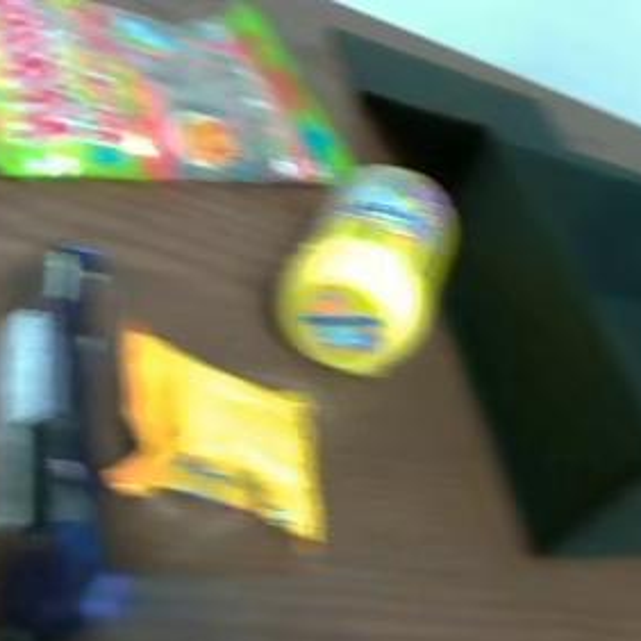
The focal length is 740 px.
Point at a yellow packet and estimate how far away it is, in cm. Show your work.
Position in the image: (226, 430)
Opposite edges: (123, 410), (314, 459)
Apparent span = √((314 − 123)² + (459 − 410)²) = 197 px
True span ≈ 6.4 cm
Depth = focal length × true span ÷ apparent span = 740 × 6.4 ÷ 197 = 24.0 cm
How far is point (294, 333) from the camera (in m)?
0.302
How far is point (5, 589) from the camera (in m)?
0.196
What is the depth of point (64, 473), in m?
0.209
